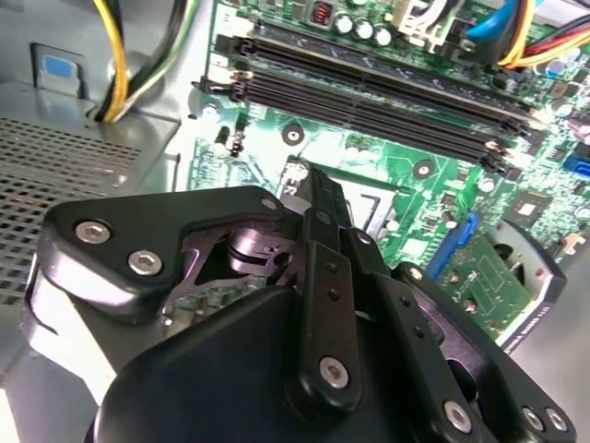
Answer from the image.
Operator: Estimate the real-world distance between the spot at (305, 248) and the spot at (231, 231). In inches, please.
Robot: 0.8
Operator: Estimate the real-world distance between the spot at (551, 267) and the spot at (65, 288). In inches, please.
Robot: 7.3
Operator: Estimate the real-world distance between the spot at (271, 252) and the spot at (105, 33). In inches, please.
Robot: 5.5
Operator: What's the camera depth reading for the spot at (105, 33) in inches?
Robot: 6.8
